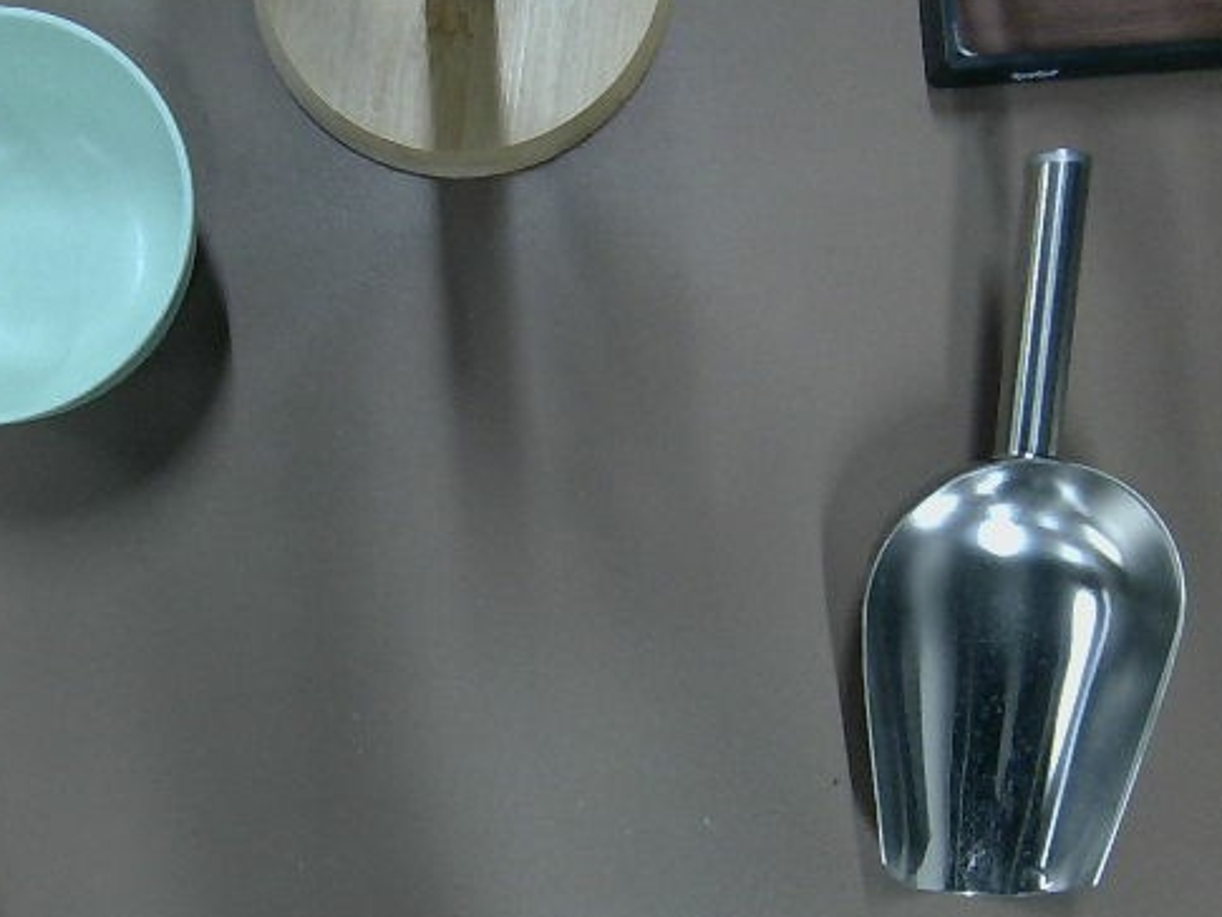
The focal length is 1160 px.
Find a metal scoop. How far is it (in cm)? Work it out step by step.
Location: (1026, 593)
Edges: (927, 497), (1184, 580)
Apparent size = √((1184 - 927)² + (580 - 497)²) = 270 px
Actual size ≈ 8.0 cm
Distance = focal length × actual size / apparent size = 1160 × 8.0 / 270 = 34.4 cm
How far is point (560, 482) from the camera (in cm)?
40.5
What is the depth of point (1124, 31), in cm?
39.8
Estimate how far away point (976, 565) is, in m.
0.36
